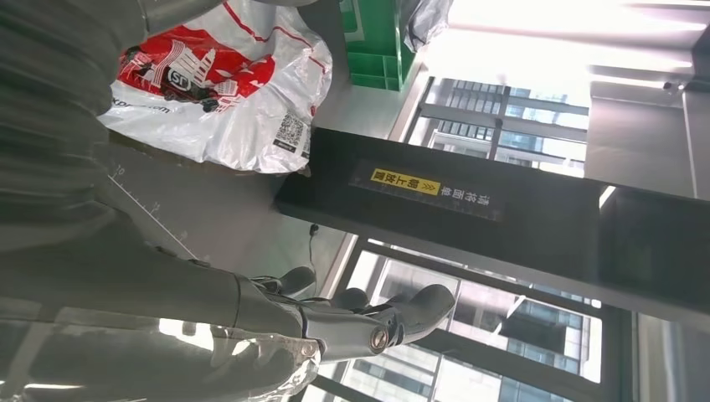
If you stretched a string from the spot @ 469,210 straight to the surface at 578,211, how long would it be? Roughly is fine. 5 in
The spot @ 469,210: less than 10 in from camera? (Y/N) N
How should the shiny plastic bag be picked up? Grip it gently but securely, taking care not to tear the thin plastic or crease the printed code.
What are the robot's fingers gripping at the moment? Nothing visible
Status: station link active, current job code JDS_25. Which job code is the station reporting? JDS_25
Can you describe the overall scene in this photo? A robot's dark arm and metallic-looking hand reach across a grey work area beside large windows. A white and red plastic package lies near a dark bar with a yellow label, and part of a green plastic object is visible at the top. Tall buildings can be seen outside.
